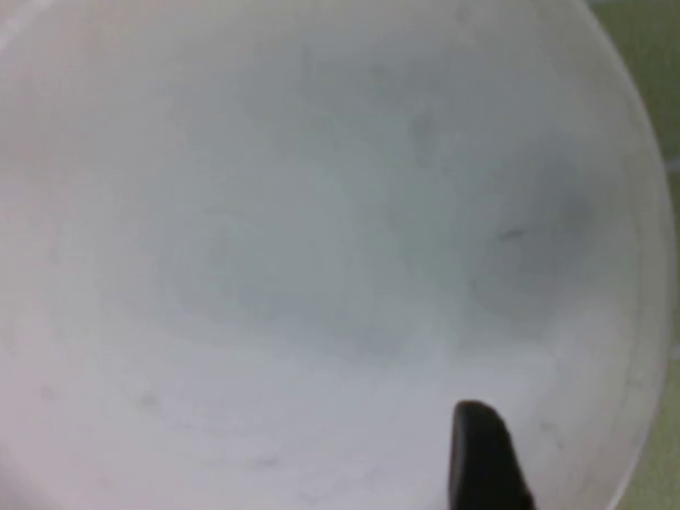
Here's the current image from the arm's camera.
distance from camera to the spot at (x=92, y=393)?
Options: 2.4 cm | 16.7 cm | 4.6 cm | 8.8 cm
16.7 cm
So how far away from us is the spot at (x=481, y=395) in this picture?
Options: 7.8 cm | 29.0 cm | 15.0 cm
15.0 cm
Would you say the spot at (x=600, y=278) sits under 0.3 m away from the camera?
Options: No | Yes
Yes
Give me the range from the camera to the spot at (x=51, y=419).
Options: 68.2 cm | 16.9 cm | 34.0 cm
16.9 cm
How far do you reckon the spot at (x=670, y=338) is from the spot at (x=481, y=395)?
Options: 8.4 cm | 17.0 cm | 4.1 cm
4.1 cm
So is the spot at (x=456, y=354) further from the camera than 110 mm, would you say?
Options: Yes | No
Yes
